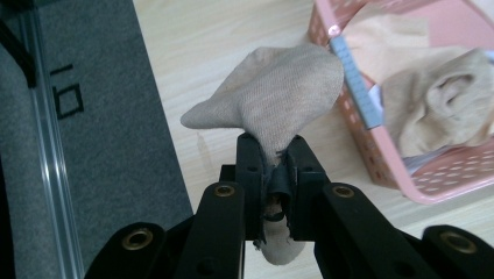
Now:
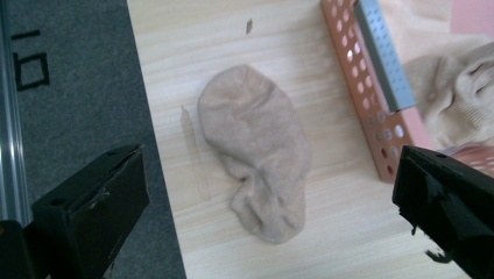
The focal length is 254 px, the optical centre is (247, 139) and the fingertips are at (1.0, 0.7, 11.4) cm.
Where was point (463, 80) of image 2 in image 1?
[433, 94]
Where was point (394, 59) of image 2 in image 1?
[362, 88]
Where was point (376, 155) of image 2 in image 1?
[367, 161]
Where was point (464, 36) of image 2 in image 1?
[439, 49]
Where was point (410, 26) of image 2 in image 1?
[390, 43]
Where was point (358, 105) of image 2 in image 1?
[347, 119]
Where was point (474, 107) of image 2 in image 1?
[444, 117]
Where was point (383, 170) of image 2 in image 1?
[374, 174]
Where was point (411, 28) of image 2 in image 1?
[392, 46]
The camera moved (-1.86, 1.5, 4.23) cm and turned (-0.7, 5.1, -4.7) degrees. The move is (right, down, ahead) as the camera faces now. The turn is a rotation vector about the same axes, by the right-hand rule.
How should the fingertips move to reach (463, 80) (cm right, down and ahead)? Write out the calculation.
Same point in image 1: (433, 94)
Lens distortion: small
Without the rotation = (433, 94) rotated by (0.7, -5.1, 4.7) degrees = (404, 107)
Shift in x = 404 - 463 = -59 px
Pixels from centre = 404 - 247 = 157 px
Depth = (focal length * move right - pixels from centre * move ahead) / shift = (254 * (-1.86) - 157 * 4.23) / (-59) = (-472.44 - 664.11) / (-59) = -1136.55 / (-59) = 19.3 cm
Right of the camera ≈ 16.7 cm
Down from the camera ≈ -4.6 cm
From the fingertips = (right, down, depth) - fingertips = (16.7, -4.6, 19.3) - (1.0, 0.7, 11.4) = (15.7, -5.3, 7.9) cm
Between the fingers? no
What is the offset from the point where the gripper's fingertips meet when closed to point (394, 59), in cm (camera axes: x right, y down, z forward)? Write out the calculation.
Same point in image 1: (362, 88)
Lens distortion: small
Without the rotation = (362, 88) rotated by (0.7, -5.1, 4.7) degrees = (340, 95)
Shift in x = 340 - 394 = -54 px
Pixels from centre = 340 - 247 = 93 px
Depth = (focal length * move right - pixels from centre * move ahead) / shift = (254 * (-1.86) - 93 * 4.23) / (-54) = (-472.44 - 393.39) / (-54) = -865.83 / (-54) = 16.0 cm
Right of the camera ≈ 9.4 cm
Down from the camera ≈ -5.1 cm
From the fingertips = (right, down, depth) - fingertips = (9.4, -5.1, 16.0) - (1.0, 0.7, 11.4) = (8.4, -5.8, 4.6) cm
Between the fingers? no
